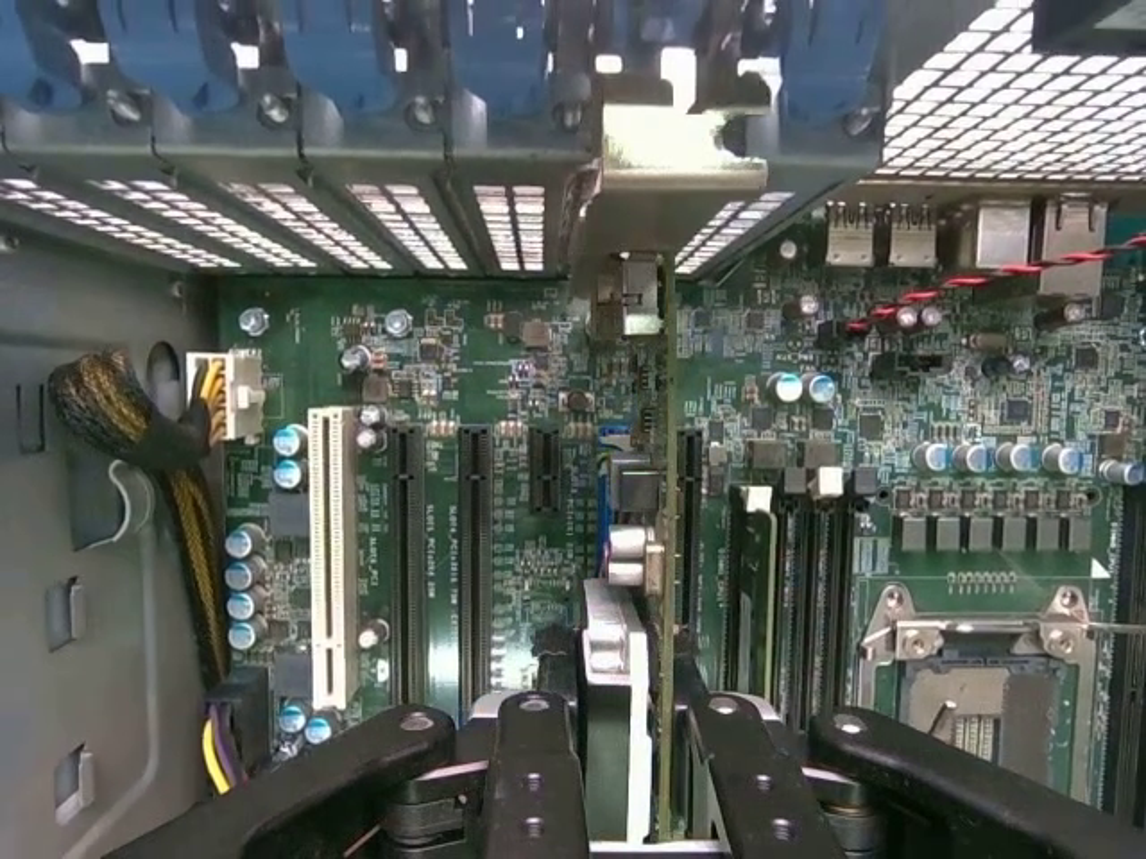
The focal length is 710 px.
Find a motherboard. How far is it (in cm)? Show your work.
Pixel: (892, 478)
Edge pixels: (226, 469), (1122, 521)
Span in pixels = sqrt((1122 - 226)^2 + (521 - 469)^2) = 898 px
True span ≈ 27.4 cm
Depth = focal length * true span / span in pixels = 710 * 27.4 / 898 = 21.7 cm
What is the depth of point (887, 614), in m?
0.216
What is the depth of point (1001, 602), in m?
0.218
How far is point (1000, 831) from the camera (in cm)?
8.0
